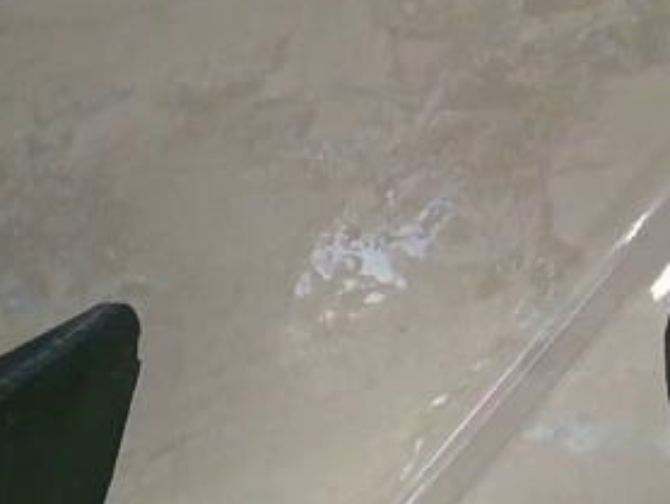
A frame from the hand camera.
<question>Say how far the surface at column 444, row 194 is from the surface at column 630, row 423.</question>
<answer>~0.126 m</answer>
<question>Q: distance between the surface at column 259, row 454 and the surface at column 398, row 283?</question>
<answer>~0.091 m</answer>
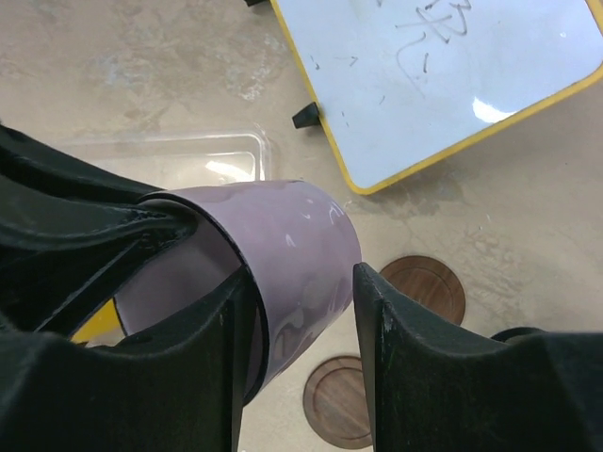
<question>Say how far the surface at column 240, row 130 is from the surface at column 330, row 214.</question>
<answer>~0.257 m</answer>
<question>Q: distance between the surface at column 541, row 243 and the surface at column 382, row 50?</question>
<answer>~0.230 m</answer>
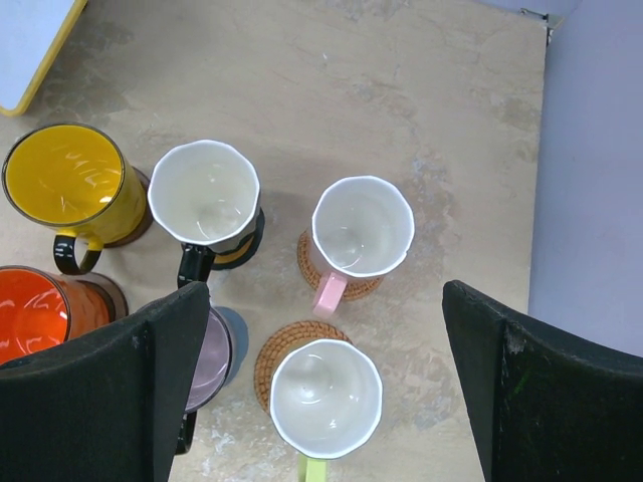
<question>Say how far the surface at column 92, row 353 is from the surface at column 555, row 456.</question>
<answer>~0.096 m</answer>
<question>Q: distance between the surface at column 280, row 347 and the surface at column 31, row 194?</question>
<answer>~0.256 m</answer>
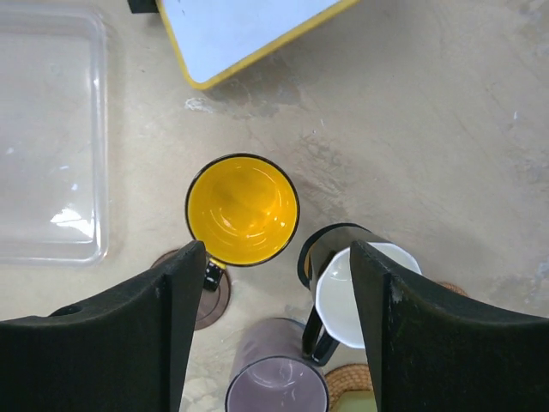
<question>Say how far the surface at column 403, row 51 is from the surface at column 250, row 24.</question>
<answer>~0.168 m</answer>
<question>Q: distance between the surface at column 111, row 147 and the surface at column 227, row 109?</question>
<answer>~0.125 m</answer>
